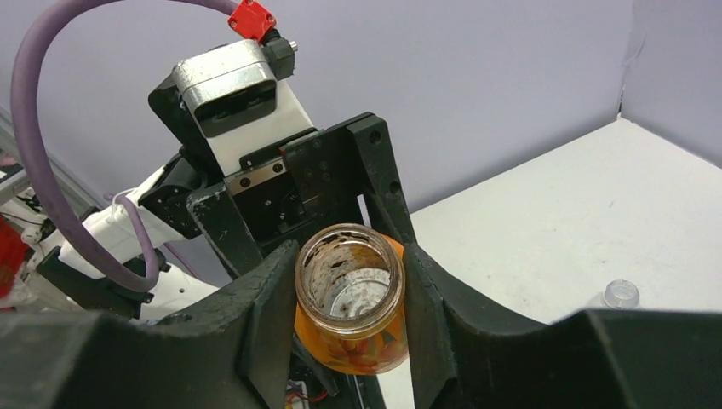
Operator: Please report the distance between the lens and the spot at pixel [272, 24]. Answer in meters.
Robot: 0.185 m.
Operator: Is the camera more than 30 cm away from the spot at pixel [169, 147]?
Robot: Yes.
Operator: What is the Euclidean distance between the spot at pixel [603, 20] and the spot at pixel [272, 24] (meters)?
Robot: 0.739 m.
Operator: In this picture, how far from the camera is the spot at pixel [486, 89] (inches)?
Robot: 27.5 in.
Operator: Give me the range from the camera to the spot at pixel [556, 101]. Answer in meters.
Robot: 0.756 m.
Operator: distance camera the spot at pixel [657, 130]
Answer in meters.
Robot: 0.747 m.
